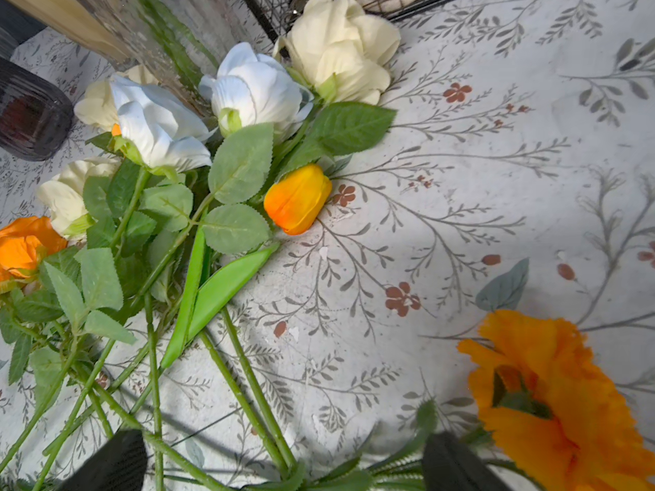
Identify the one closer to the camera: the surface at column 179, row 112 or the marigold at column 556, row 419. the marigold at column 556, row 419
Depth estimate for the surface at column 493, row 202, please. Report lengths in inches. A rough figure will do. 8 in
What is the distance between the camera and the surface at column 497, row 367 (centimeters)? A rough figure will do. 16 cm
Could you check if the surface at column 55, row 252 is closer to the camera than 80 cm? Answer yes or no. yes
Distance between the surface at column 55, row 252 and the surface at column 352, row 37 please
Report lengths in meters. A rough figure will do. 0.35 m
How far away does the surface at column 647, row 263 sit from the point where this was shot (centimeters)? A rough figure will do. 17 cm
